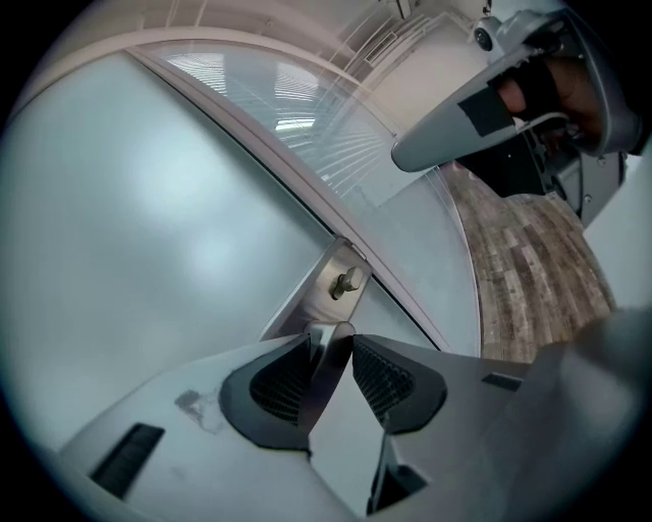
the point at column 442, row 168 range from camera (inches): 113
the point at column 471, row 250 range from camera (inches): 44
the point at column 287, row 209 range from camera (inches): 8
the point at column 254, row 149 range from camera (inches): 7
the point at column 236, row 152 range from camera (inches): 7
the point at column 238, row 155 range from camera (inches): 7
